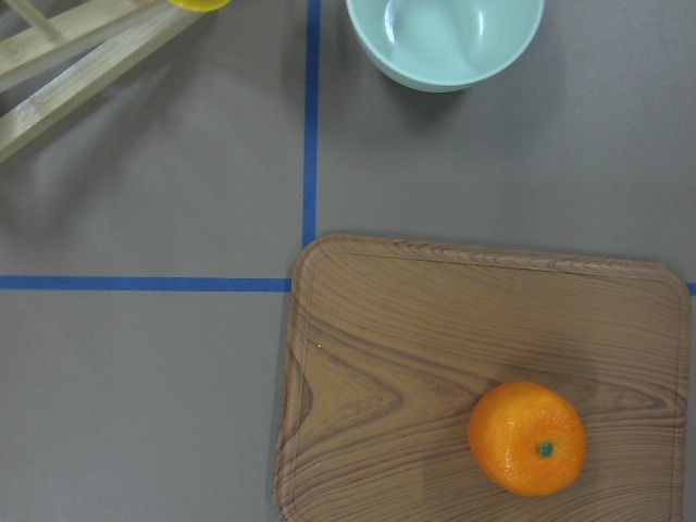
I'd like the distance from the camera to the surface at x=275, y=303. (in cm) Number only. 37.1
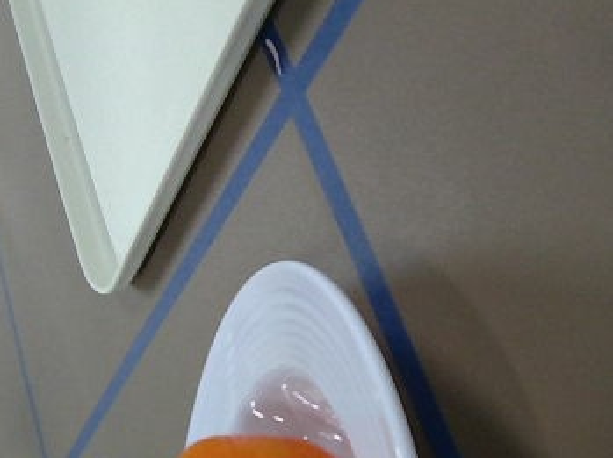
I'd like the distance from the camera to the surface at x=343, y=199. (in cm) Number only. 24.6
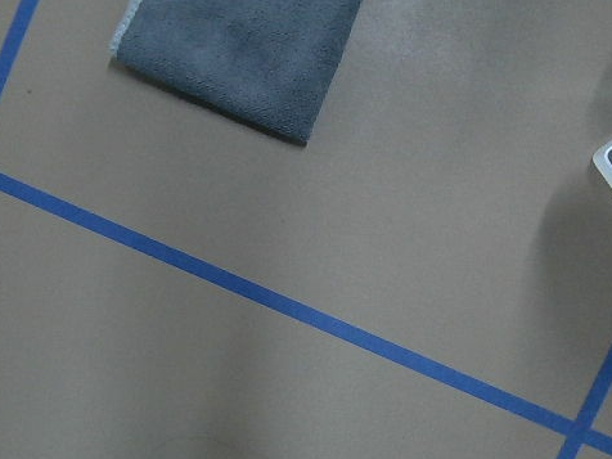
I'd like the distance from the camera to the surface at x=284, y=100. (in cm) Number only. 33.7
